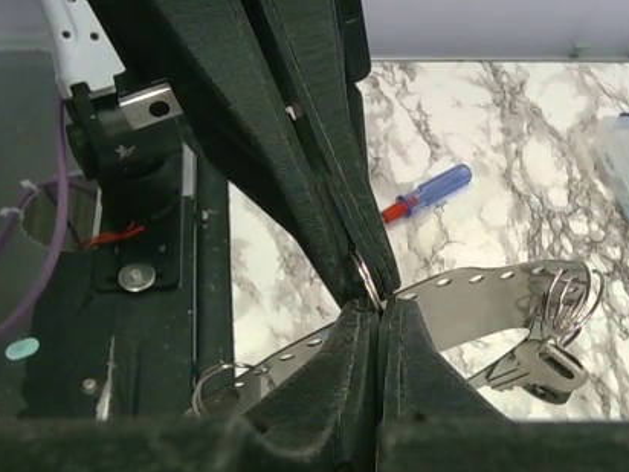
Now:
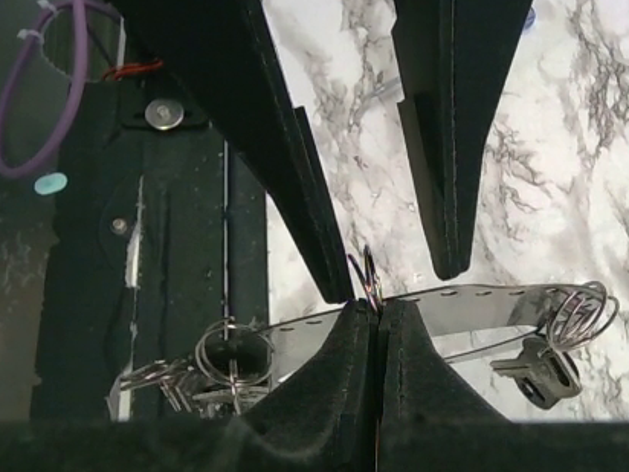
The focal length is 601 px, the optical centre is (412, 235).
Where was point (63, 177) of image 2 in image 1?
[35, 342]
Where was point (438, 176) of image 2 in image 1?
moved
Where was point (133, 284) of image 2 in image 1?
hidden
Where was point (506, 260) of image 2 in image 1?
hidden
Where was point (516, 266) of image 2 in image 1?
hidden
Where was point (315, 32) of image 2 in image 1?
hidden
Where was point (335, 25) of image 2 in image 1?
hidden
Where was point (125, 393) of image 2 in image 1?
out of view
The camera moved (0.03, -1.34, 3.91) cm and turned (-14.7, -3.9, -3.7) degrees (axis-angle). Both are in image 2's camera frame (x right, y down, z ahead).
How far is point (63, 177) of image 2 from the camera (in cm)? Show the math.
Match in image 1: (35, 342)
Lens distortion: small
Without the rotation = (35, 342) rotated by (14.7, 3.9, 3.7) degrees = (91, 163)
Disparity in x = 91 - 63 = 28 px
Pixels from centre = 91 - 412 = -321 px
Depth = (focal length * move right - pixels from centre * move ahead) / disparity = (601 * 0.03 - (-321) * 3.91) / 28 = (18.03 - (-1255.11)) / 28 = 1273.14 / 28 = 45.5 cm
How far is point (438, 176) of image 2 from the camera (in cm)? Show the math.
Match in image 1: it moved, so can't triangulate
Estimated depth ~ 13.0 cm
